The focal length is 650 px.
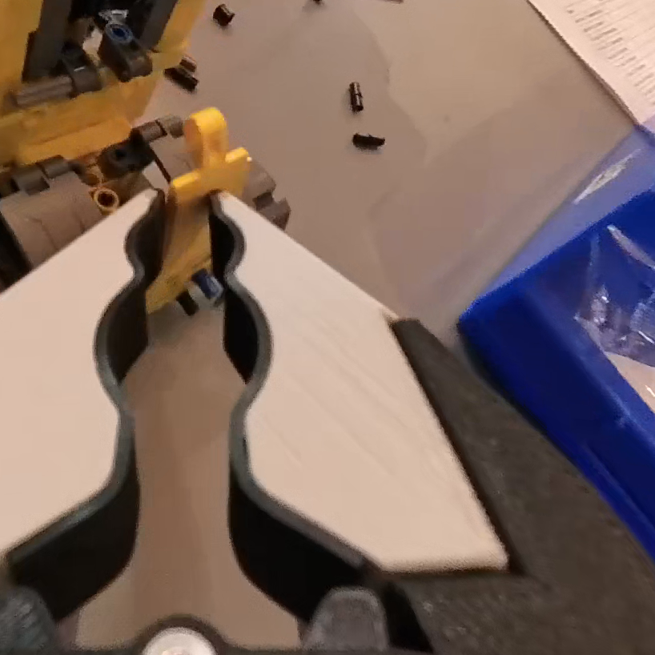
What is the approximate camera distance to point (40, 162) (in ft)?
0.51

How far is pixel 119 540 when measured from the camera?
72 mm

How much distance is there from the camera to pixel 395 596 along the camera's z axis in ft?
0.22

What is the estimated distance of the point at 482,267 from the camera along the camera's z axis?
0.34 meters

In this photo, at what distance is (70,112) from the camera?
0.16 meters

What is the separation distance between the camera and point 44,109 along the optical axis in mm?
148
